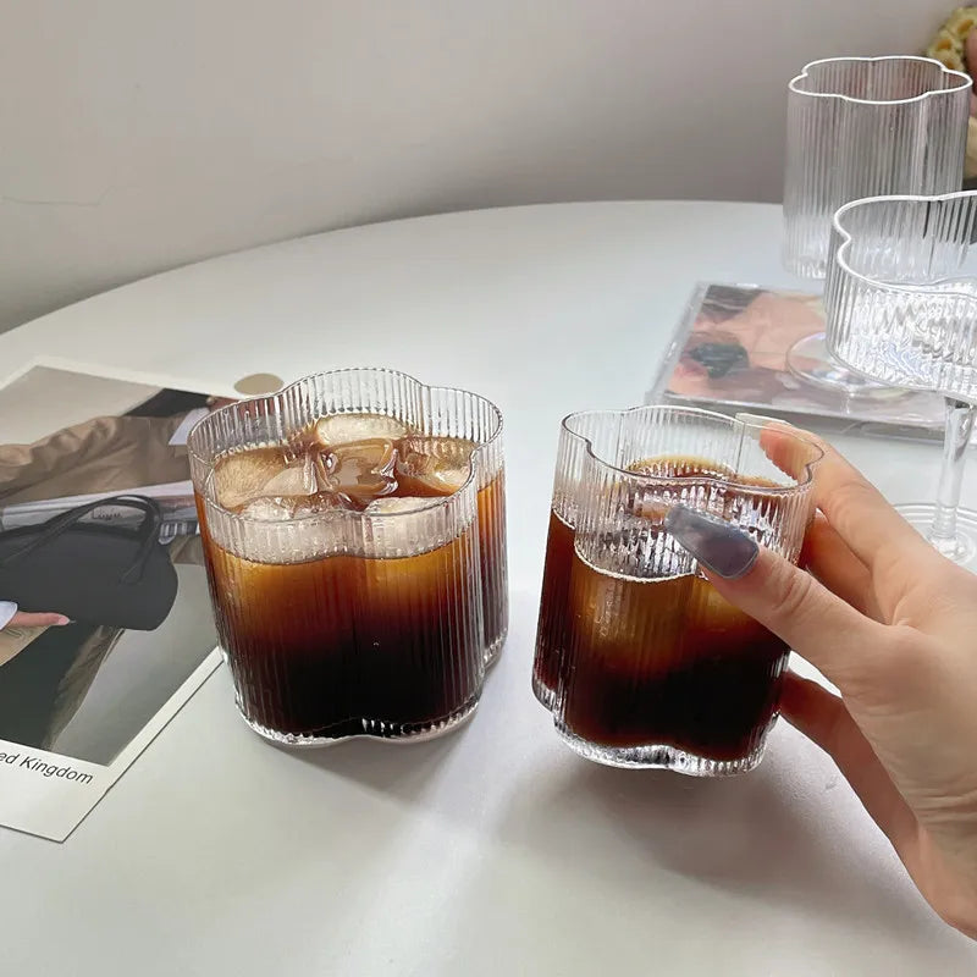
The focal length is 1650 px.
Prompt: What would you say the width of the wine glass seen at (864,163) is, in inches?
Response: From the image, the width of the wine glass seen at (864,163) is estimated at 2.9 in.

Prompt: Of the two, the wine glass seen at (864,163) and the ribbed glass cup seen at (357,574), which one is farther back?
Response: Between the ribbed glass cup seen at (357,574) and the wine glass seen at (864,163), the one that lies farther from the camera is the wine glass.

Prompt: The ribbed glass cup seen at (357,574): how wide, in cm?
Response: Width-wise, the ribbed glass cup seen at (357,574) comes in at 8.0 cm.

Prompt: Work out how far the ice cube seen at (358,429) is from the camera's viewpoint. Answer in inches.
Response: The ice cube seen at (358,429) has a depth from the camera of 19.2 in.

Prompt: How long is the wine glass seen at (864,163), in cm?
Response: The estimate for the length of the wine glass seen at (864,163) is 14.0 cm.

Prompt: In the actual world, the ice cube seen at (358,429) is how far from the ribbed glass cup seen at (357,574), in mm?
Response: The real-world distance between the ice cube seen at (358,429) and the ribbed glass cup seen at (357,574) is approximately 63 mm.

